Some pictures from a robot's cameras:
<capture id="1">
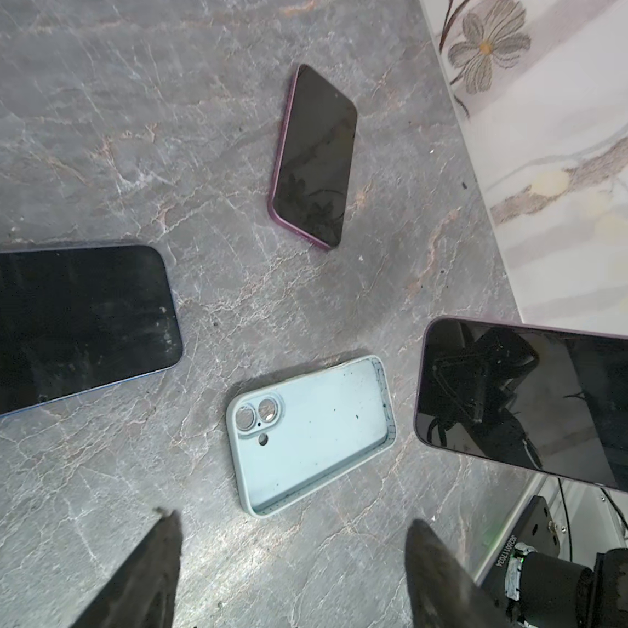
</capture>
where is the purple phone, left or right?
right
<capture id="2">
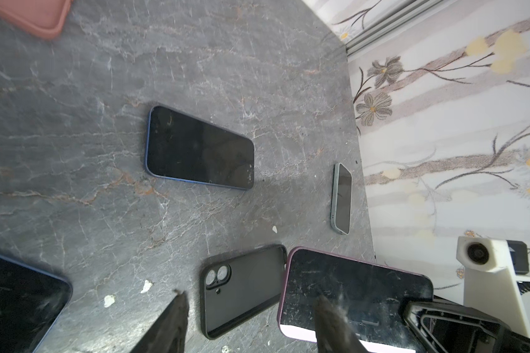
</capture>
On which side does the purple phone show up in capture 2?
right
